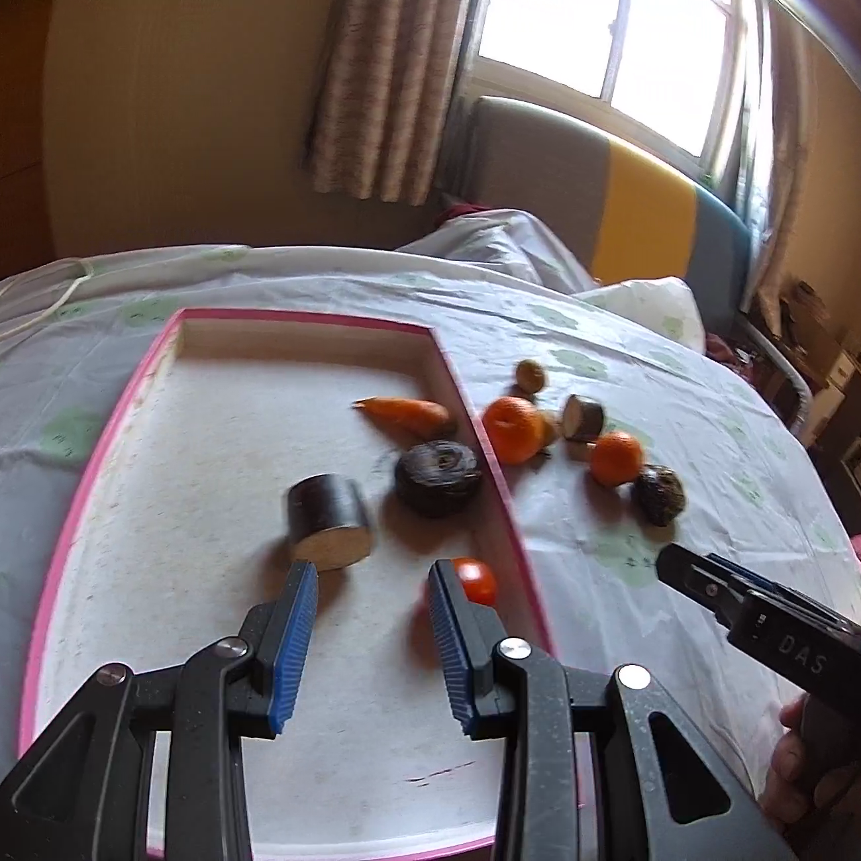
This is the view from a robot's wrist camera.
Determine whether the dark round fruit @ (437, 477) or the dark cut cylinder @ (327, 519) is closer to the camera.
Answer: the dark cut cylinder
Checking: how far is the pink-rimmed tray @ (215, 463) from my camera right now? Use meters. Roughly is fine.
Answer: 0.20m
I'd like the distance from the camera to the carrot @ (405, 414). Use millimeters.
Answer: 236mm
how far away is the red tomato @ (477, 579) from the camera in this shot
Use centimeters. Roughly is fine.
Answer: 16cm
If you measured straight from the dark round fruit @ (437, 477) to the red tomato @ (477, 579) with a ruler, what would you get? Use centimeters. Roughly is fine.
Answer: 5cm
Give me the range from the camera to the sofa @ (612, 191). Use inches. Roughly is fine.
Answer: 31in
